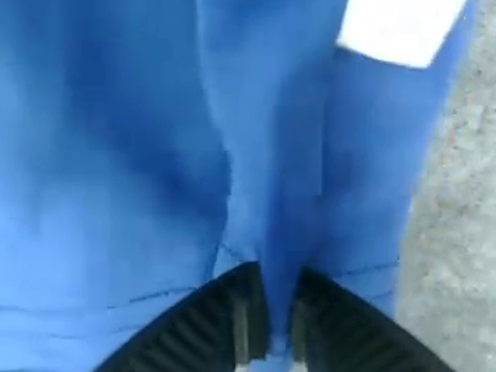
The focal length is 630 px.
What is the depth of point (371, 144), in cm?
12.8
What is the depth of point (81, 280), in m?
0.14
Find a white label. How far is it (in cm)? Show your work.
Pixel: (401, 11)
Edges: (348, 1), (449, 28)
Span in the image = sqrt((449 - 348)^2 + (28 - 1)^2) = 105 px
True span: about 2.0 cm
Depth = focal length * true span / span in the image = 630 * 2.0 / 105 = 12.0 cm
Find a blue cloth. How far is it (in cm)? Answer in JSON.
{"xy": [117, 110], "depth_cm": 12.4}
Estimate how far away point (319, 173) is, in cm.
13.0
